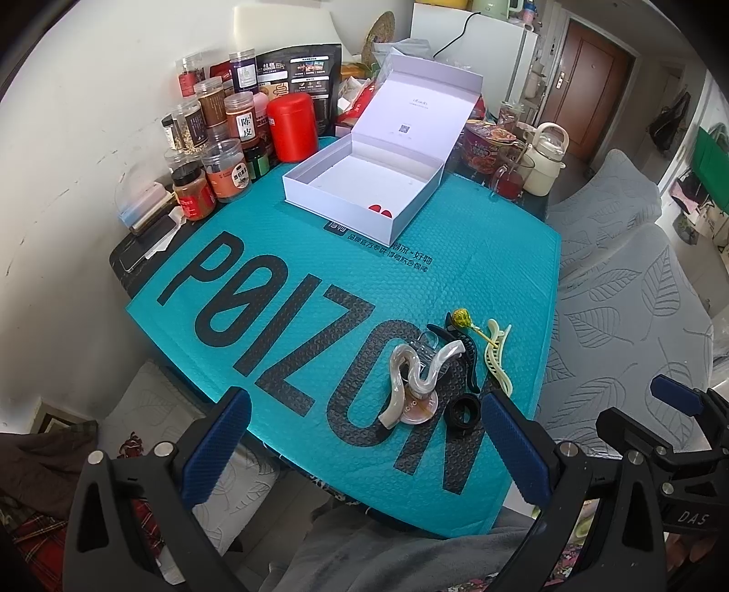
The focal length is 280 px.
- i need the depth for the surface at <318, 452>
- around 28.0 centimeters
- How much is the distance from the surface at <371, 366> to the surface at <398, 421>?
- around 8.5 centimeters
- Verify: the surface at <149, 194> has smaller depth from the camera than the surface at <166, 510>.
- no
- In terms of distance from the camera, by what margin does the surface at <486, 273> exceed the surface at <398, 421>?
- around 14.8 centimeters
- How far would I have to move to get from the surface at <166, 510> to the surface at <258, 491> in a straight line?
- around 61.5 centimeters
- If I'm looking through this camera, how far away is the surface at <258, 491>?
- around 49.8 centimeters
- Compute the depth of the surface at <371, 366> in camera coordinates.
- around 34.1 centimeters
